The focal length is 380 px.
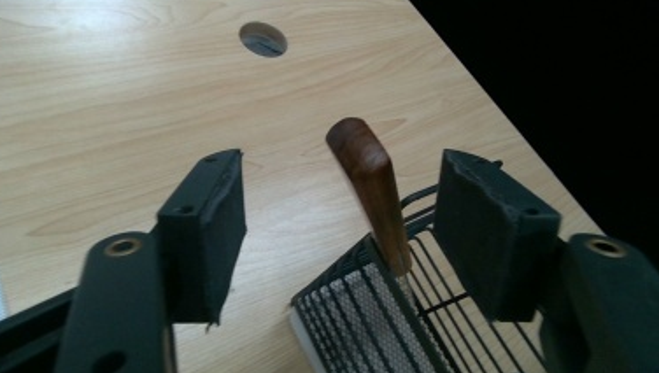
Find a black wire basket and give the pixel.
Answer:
(384, 333)

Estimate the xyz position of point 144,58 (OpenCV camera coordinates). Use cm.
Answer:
(-15.6, -10.8, 31.4)

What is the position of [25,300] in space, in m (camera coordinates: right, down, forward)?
(-0.168, 0.063, 0.203)

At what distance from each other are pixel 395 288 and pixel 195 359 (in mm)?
143

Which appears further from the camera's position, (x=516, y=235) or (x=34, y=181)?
(x=34, y=181)

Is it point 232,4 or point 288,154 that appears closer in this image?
point 288,154

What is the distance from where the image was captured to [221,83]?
1.086ft

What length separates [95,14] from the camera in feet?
1.04

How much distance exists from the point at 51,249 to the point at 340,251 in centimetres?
18.8

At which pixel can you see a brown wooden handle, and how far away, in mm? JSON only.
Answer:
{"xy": [370, 191], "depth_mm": 96}

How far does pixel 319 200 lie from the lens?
1.008ft

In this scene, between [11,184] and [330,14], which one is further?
[330,14]

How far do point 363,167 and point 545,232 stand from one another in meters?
0.04

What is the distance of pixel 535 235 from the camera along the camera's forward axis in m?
0.08

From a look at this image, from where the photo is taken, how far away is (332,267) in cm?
19.4

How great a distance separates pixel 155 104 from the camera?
0.30 metres

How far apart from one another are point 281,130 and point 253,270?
0.13 meters

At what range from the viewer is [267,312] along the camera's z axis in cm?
24.9

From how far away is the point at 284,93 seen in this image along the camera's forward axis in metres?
0.35
